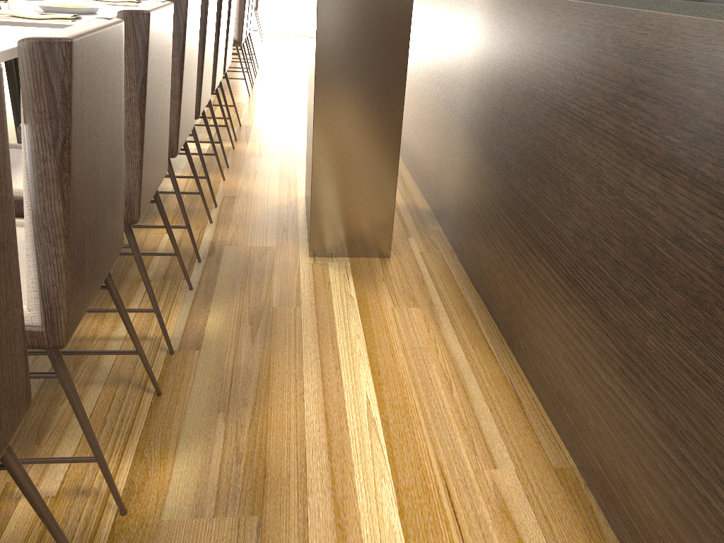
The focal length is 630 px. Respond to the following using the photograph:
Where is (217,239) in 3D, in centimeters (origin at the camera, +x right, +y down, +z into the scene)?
(-58, -2, 249)

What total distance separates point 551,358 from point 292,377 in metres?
0.68

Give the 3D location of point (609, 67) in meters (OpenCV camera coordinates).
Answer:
(0.52, -0.38, 1.33)

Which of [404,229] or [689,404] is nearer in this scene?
[689,404]

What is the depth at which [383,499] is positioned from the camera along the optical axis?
1325 mm

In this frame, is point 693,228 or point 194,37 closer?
point 693,228

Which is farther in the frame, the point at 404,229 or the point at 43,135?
the point at 404,229

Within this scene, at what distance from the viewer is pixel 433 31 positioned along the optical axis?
296 cm

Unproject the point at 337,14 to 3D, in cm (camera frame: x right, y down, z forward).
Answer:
(-8, -75, 205)

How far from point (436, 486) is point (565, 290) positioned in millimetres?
554

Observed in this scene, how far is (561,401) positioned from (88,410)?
45.4 inches

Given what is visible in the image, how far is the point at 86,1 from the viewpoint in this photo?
133 inches

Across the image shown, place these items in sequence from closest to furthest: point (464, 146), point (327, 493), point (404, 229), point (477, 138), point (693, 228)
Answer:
point (693, 228) < point (327, 493) < point (477, 138) < point (464, 146) < point (404, 229)

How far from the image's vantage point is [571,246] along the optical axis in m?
1.49

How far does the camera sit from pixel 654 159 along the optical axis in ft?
3.81

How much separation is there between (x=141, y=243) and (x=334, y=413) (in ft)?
4.02

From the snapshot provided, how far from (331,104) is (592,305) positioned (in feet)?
3.84

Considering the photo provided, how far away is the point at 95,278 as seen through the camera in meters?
1.20

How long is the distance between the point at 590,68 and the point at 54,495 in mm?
1466

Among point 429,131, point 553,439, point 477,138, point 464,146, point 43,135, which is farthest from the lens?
point 429,131

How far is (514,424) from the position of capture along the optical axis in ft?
5.16

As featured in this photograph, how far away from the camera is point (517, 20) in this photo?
6.13 feet

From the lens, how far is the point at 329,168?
226 cm
